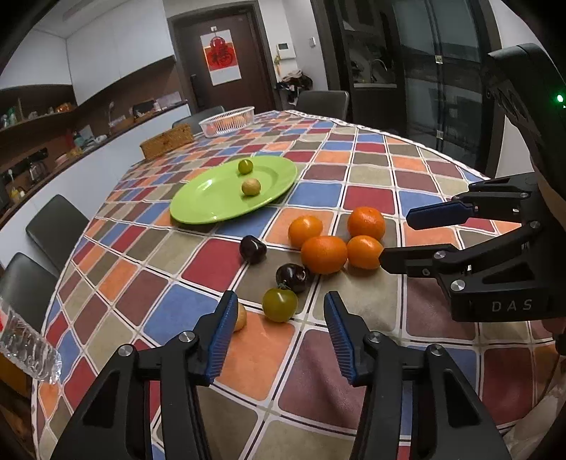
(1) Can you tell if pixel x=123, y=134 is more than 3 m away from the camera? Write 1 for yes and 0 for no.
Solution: 0
